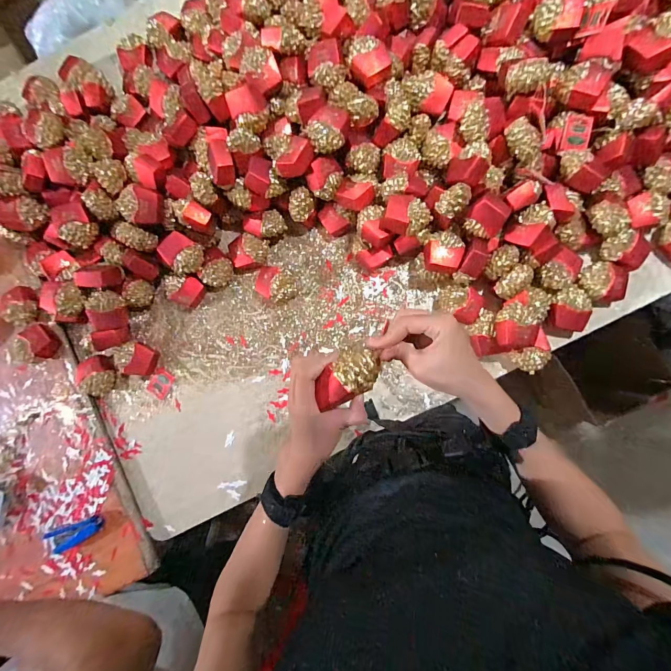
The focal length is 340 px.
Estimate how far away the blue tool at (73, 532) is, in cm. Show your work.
Edges: (48, 544), (103, 519)
Physical size across the line of sight ≈ 12.5 cm
Apparent size = √((103 − 48)² + (544 − 519)²) = 60 px
Distance = focal length × physical size / apparent size = 340 × 12.5 / 60 = 70.8 cm
